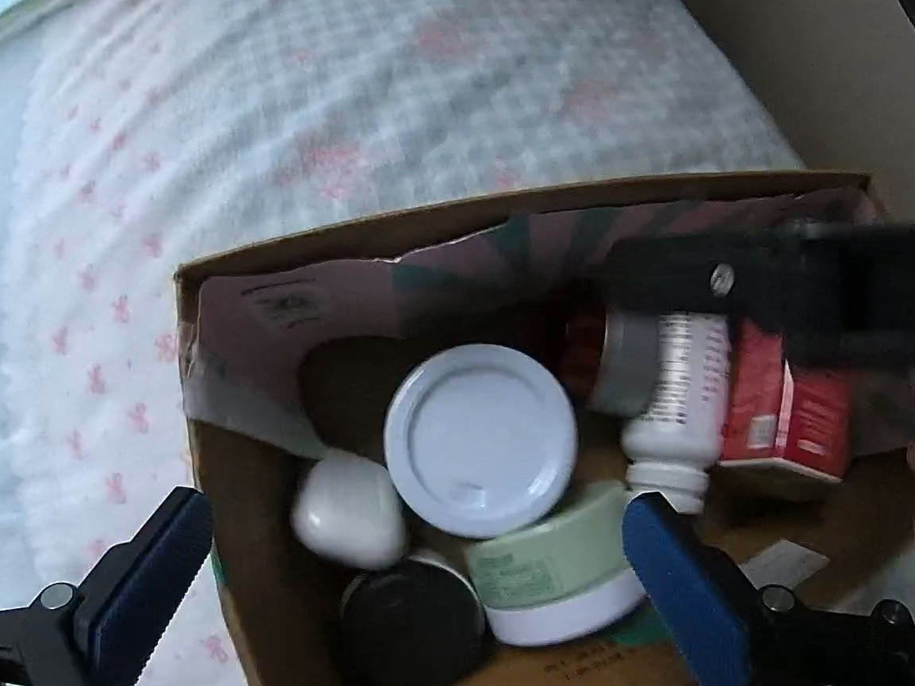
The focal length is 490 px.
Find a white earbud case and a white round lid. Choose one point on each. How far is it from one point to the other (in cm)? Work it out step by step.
White earbud case: at (346, 511), depth ≈ 16.7 cm
White round lid: at (480, 440), depth ≈ 16.7 cm
Offset in the image plane ≈ 5.4 cm
Depth offset = 16.7 - 16.7 = 0.0 cm
Distance = √(offset in the image plane² + depth offset²) = √(5.4² + 0.0²) = 5.4 cm
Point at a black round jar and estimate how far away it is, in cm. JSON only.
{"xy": [413, 628], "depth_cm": 15.7}
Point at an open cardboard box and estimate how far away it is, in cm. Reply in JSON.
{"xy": [276, 672], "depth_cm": 11.7}
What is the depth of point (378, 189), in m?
0.25
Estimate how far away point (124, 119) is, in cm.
26.0
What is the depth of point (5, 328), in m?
0.23
